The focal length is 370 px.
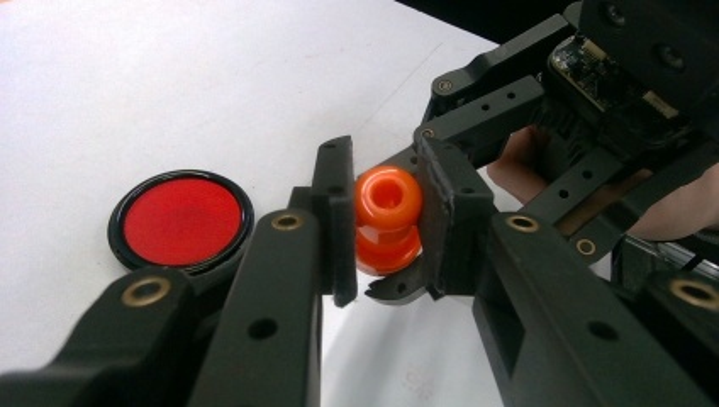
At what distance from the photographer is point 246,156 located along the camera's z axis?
240mm

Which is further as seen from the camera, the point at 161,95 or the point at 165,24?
the point at 165,24

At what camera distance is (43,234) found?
17.9 centimetres

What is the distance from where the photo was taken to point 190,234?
183 millimetres

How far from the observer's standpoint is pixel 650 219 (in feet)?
0.480

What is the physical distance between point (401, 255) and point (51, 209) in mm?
190

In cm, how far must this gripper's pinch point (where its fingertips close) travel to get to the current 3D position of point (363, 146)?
16.8

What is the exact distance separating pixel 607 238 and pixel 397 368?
0.359 ft

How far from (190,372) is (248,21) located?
1.189 feet

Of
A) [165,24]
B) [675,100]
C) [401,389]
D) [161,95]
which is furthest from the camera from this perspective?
[165,24]

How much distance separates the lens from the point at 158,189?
195 mm

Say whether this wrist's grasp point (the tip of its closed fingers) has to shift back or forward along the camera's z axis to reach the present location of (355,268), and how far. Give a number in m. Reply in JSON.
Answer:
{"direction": "back", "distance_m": 0.022}

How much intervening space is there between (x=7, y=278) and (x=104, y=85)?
0.149 m

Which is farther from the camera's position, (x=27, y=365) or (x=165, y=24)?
(x=165, y=24)

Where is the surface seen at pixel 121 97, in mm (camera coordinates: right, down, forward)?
(-163, -73, 250)

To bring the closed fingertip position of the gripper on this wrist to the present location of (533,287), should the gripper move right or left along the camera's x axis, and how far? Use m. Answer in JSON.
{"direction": "right", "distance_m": 0.023}

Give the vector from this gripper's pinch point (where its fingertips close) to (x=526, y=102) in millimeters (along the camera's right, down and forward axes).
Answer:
(55, -32, 24)

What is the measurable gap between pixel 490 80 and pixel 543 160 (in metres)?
0.052

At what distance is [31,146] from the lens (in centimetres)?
21.0

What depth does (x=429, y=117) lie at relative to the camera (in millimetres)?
147

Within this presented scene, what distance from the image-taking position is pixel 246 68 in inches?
11.89

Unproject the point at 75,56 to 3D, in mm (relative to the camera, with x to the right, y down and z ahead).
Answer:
(-208, -108, 267)

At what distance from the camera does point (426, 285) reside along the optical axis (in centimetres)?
11.0

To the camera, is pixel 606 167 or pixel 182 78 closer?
pixel 606 167

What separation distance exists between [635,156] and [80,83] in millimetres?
316

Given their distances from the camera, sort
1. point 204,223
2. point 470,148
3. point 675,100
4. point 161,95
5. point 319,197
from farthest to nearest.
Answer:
point 161,95
point 204,223
point 470,148
point 675,100
point 319,197

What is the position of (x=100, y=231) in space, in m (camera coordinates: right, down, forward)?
(-0.132, 0.014, 0.187)
